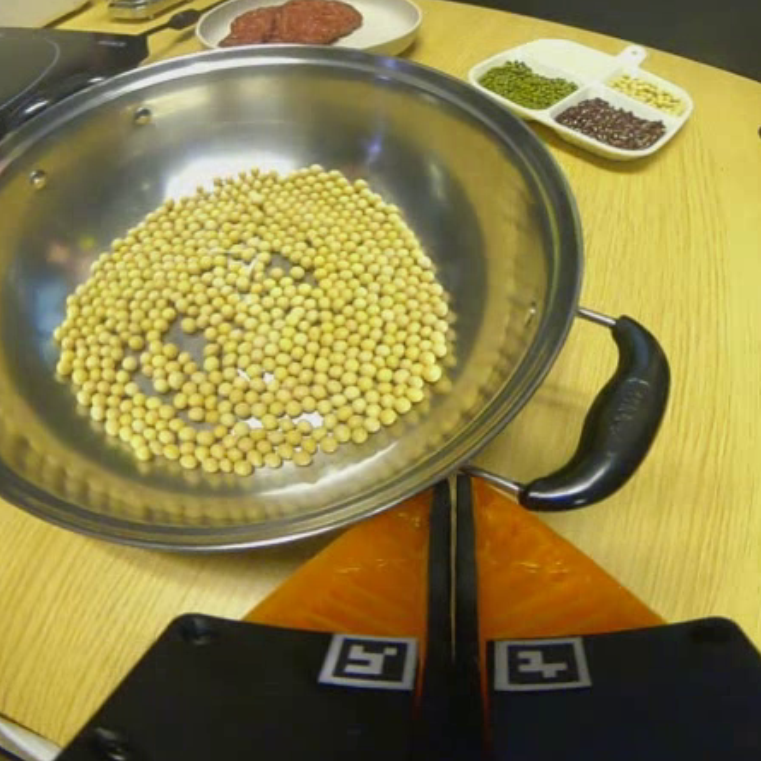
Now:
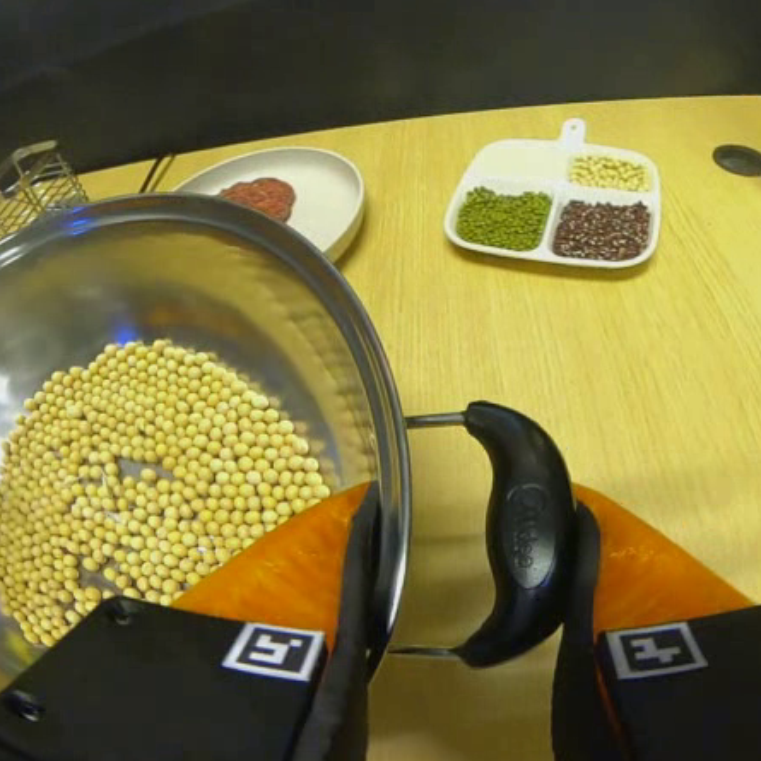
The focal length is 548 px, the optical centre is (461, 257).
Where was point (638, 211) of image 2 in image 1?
[655, 127]
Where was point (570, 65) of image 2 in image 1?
[663, 15]
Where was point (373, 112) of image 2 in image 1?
[468, 1]
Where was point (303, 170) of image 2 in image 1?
[377, 5]
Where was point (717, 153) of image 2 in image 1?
out of view
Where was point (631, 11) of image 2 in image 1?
out of view
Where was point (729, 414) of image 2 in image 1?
[638, 313]
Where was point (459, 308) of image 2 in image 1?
hidden
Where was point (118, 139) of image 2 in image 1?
out of view
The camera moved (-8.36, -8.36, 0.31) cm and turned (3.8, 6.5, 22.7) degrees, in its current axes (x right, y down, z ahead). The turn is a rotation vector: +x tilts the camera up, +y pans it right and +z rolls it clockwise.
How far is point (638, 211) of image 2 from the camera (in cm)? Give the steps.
Same point in image 1: (655, 127)
Lens distortion: too large to triangulate
Estimated depth: about 40.8 cm
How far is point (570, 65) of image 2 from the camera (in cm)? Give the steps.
Same point in image 1: (663, 15)
Lens distortion: too large to triangulate
Estimated depth: about 56.5 cm
